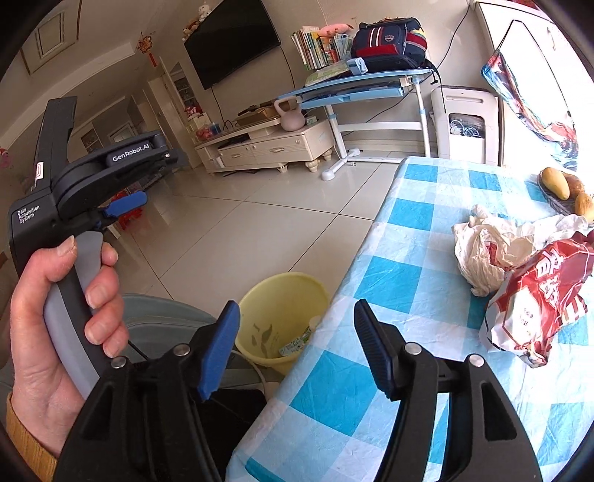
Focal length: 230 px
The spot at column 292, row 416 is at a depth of 141 mm.
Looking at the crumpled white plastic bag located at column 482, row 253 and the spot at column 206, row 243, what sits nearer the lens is the crumpled white plastic bag located at column 482, row 253.
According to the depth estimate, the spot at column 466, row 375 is 54 mm from the camera.
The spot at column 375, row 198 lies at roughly 1056 mm from the camera.
